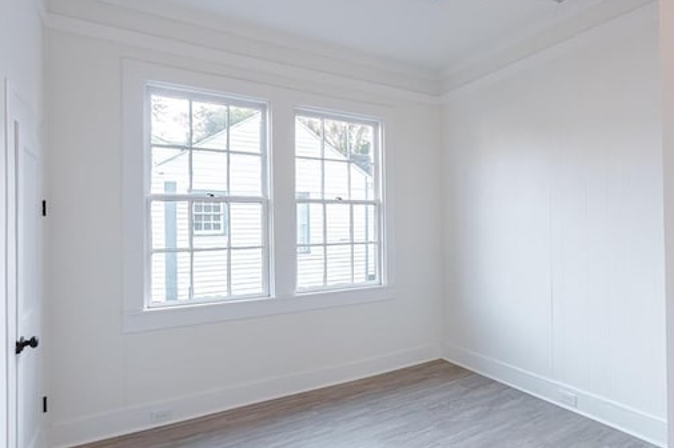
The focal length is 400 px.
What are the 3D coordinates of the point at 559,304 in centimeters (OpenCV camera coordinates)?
(173, 63, 295)

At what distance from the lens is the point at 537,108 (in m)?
3.14

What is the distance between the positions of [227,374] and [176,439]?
56 centimetres

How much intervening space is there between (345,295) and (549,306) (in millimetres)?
1715

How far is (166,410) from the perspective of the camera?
2869 millimetres

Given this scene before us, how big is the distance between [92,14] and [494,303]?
3762 millimetres

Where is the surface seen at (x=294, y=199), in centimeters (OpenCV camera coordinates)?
(-35, -21, 344)

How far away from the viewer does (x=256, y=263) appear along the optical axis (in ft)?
10.9

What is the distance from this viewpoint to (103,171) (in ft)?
9.15

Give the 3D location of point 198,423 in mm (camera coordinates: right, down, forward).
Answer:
(-981, 1426, 2866)

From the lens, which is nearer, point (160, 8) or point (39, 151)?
point (39, 151)

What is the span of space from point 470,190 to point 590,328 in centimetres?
161

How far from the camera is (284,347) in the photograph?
3.34 m

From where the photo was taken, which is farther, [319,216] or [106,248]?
[319,216]

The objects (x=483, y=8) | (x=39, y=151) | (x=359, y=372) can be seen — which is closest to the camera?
(x=39, y=151)

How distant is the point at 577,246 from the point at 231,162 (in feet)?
8.98

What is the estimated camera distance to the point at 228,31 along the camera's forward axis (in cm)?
318

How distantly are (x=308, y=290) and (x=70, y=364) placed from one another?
173 centimetres

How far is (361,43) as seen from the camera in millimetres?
3493

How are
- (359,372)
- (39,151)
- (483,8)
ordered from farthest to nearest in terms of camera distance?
1. (359,372)
2. (483,8)
3. (39,151)

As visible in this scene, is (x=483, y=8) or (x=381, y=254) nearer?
(x=483, y=8)

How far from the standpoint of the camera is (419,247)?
4037mm

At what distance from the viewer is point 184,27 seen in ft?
10.0
